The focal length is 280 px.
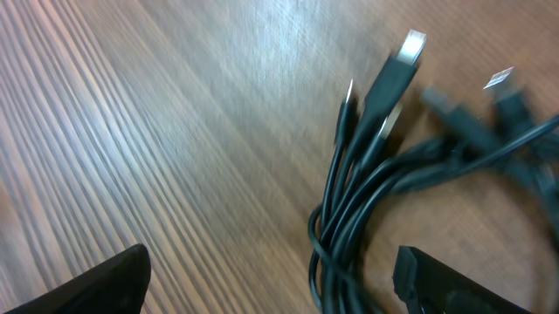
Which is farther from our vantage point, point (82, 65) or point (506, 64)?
point (82, 65)

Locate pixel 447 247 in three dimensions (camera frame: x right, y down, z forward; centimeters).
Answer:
(7.4, 4.0, 12.2)

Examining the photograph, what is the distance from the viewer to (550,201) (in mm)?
109

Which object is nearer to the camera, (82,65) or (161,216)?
(161,216)

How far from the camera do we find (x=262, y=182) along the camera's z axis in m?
0.146

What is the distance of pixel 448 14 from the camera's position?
12.9 cm

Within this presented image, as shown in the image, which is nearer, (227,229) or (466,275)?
(466,275)

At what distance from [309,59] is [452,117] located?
0.071 metres

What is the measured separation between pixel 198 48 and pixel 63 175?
0.121m

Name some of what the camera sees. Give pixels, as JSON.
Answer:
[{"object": "cables", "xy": [349, 235]}]

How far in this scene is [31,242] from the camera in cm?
18.5

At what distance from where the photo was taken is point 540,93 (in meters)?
0.117

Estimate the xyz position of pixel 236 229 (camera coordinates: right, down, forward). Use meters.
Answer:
(-0.021, 0.039, 0.148)

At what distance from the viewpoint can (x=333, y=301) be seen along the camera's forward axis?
4.83 inches

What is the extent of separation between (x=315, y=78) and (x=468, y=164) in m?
0.077

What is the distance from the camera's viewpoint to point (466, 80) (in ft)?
0.409

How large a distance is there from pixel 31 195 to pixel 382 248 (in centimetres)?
22.1

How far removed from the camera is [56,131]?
187 mm
